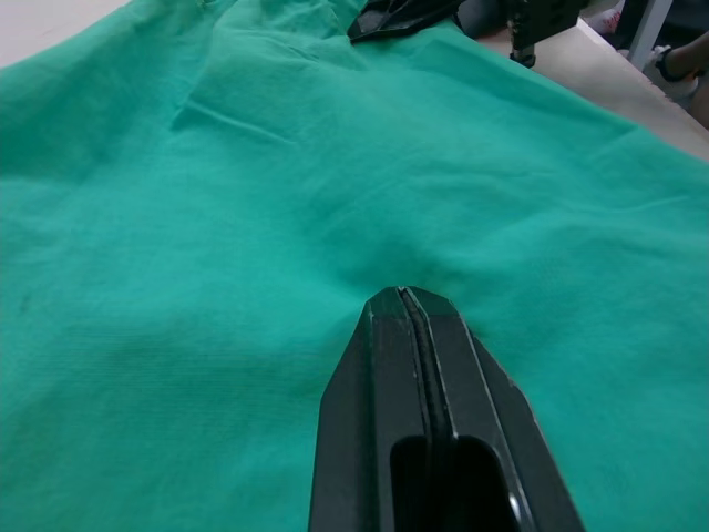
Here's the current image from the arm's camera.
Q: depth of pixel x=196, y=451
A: 7.7 centimetres
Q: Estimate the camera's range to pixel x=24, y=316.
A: 8.9 centimetres
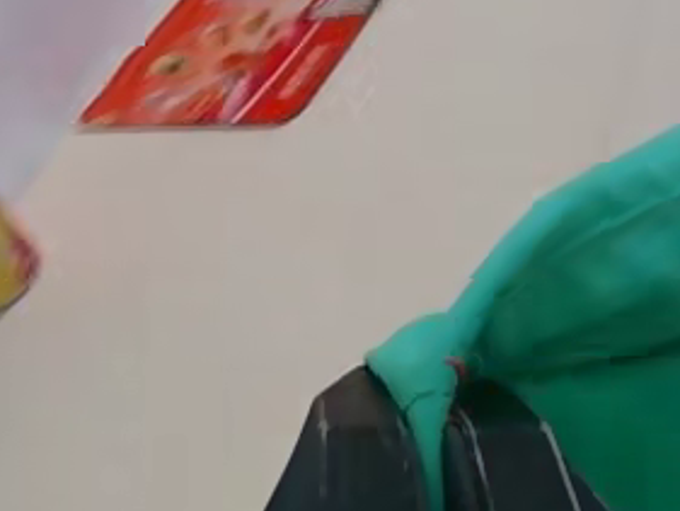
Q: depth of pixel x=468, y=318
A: 8.6 centimetres
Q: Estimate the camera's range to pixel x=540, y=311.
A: 8.8 centimetres
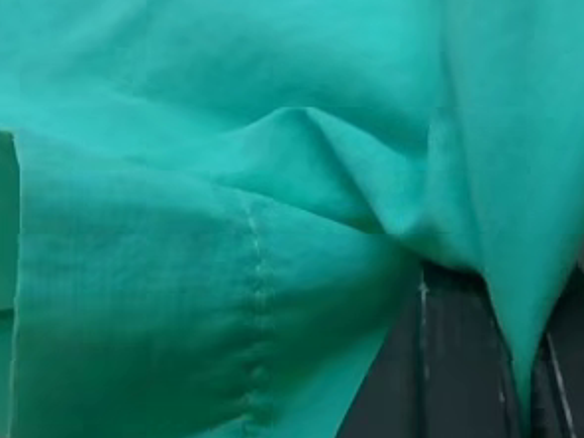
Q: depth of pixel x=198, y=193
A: 9.1 centimetres
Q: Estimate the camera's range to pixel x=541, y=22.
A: 7.8 centimetres
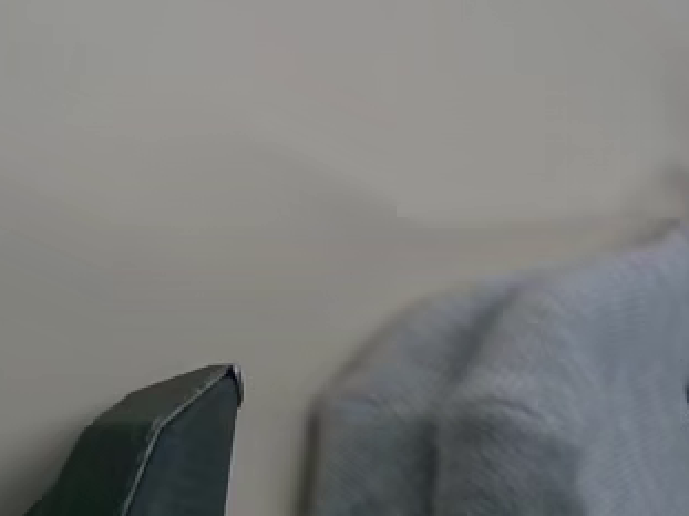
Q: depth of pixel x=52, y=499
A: 6.9 centimetres
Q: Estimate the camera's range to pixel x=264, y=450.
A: 10.1 centimetres
